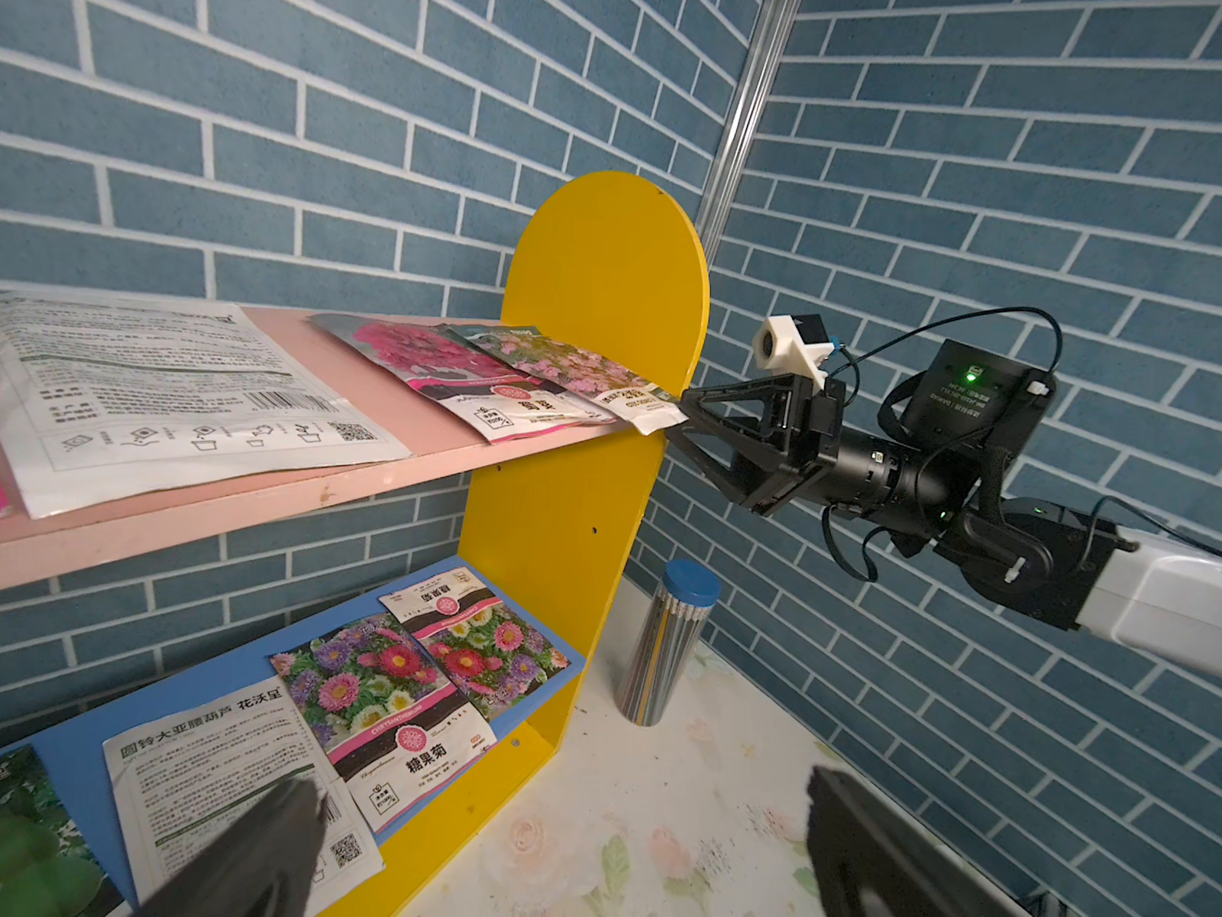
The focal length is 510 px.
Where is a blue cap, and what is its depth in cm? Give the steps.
Position in the image: (693, 584)
Opposite edges: (663, 573), (719, 592)
Size in pixels = √((719 − 663)² + (592 − 573)²) = 59 px
Actual size ≈ 6.7 cm
Distance = focal length × actual size ÷ size in pixels = 510 × 6.7 ÷ 59 = 57.9 cm
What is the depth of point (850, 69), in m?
0.633
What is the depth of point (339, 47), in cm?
39.5
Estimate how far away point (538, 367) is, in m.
0.354
